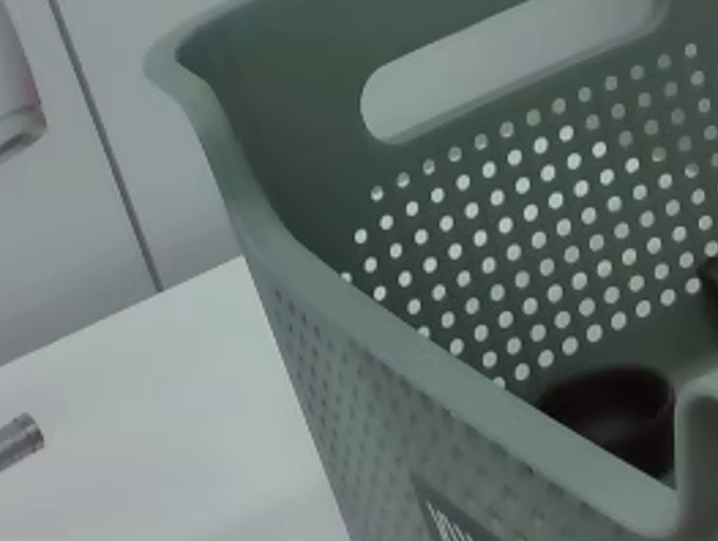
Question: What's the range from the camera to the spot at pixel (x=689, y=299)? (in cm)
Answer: Roughly 57.6 centimeters.

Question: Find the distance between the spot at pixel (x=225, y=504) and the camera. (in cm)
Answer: 61.0 centimeters or so.

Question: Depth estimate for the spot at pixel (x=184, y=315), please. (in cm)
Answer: Looks like 77.1 centimeters.

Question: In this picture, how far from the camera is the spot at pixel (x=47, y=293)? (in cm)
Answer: Close to 80.4 centimeters.

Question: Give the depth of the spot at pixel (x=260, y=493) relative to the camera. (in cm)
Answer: Roughly 60.9 centimeters from the viewpoint.

